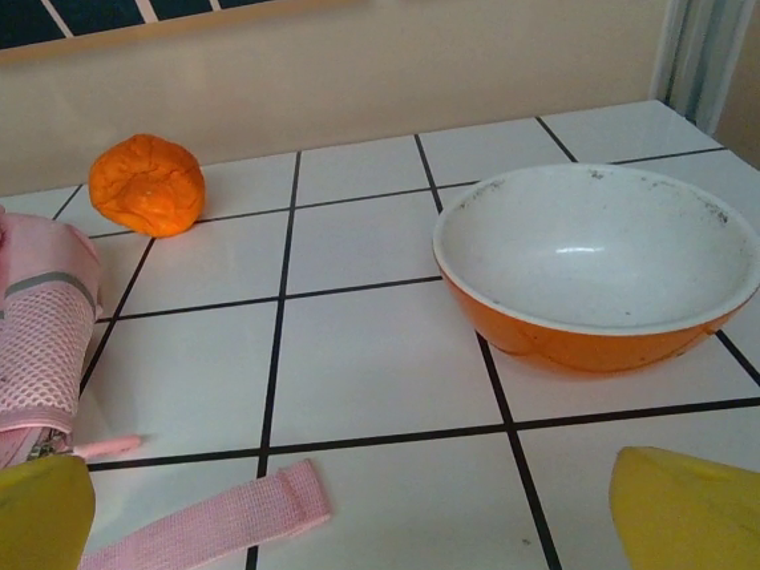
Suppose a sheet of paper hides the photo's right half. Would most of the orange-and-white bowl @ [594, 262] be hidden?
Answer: Yes
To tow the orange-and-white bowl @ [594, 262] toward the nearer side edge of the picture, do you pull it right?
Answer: Yes
